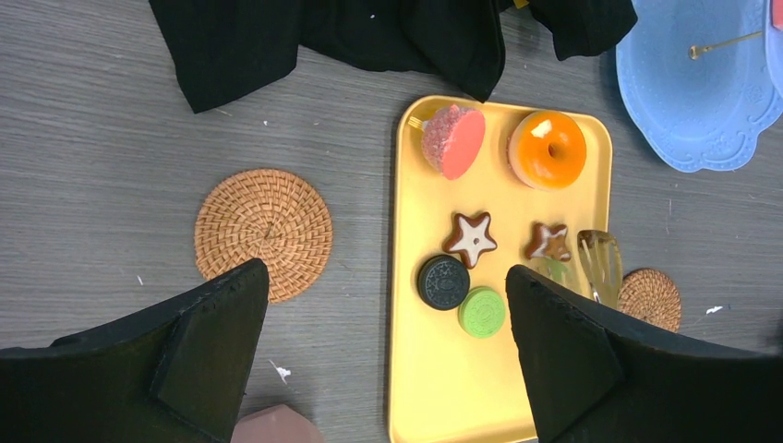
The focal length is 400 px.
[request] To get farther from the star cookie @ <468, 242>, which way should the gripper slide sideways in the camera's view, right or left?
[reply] left
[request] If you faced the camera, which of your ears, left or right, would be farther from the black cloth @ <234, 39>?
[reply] left
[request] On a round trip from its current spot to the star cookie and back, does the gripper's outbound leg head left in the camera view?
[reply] no
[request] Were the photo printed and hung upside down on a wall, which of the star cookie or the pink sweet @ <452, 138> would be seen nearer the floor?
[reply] the pink sweet
